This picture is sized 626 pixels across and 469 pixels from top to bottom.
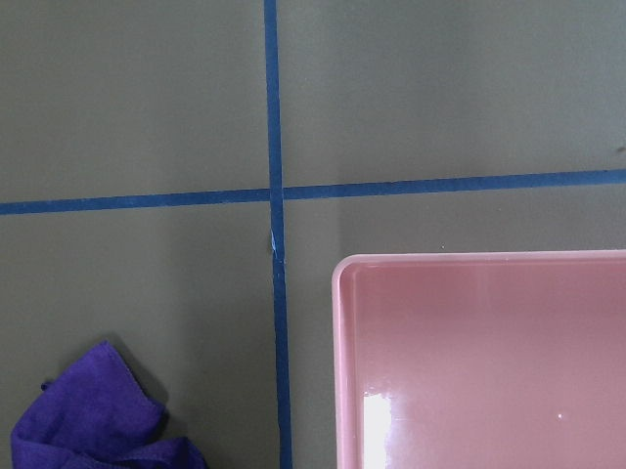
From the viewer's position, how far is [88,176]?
371 mm

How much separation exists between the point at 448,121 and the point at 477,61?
2.00 inches

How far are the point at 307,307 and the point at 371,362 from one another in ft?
0.208

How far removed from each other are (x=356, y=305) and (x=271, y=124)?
6.16 inches

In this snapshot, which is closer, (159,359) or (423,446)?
(423,446)

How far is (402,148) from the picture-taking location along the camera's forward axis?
0.348 meters

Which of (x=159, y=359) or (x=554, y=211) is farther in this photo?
(x=159, y=359)

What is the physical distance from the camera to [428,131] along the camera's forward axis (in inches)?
13.62

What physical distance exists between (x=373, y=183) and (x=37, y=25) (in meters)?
0.310

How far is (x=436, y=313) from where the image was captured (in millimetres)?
340

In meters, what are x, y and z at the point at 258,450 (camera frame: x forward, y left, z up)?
(0.354, 0.043, -0.171)

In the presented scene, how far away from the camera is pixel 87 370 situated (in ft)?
1.150

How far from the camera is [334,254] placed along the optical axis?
0.351 m

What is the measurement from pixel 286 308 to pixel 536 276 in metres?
0.189

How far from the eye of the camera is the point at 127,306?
0.367 m

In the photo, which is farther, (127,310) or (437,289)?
(127,310)

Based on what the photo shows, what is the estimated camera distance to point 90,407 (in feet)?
1.151

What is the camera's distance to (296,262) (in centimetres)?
35.4

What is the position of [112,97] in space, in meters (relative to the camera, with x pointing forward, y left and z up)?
(0.370, 0.165, 0.111)

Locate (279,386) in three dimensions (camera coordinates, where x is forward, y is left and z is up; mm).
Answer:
(353, 27, -120)

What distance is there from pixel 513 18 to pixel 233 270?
28.9 centimetres
